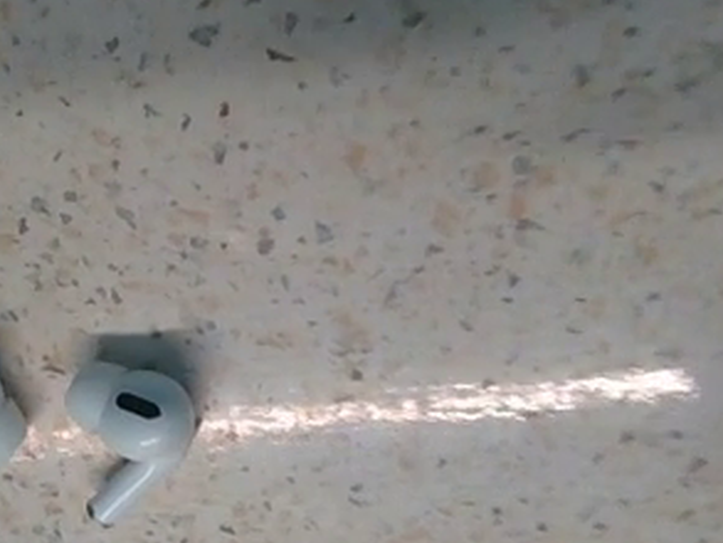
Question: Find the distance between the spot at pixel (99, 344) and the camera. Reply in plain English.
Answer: The camera's distance to the spot at pixel (99, 344) comes out to 166 mm.

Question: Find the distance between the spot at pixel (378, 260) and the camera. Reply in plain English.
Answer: The camera's distance to the spot at pixel (378, 260) comes out to 157 mm.

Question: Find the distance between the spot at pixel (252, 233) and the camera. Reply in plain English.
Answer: The camera's distance to the spot at pixel (252, 233) comes out to 157 mm.

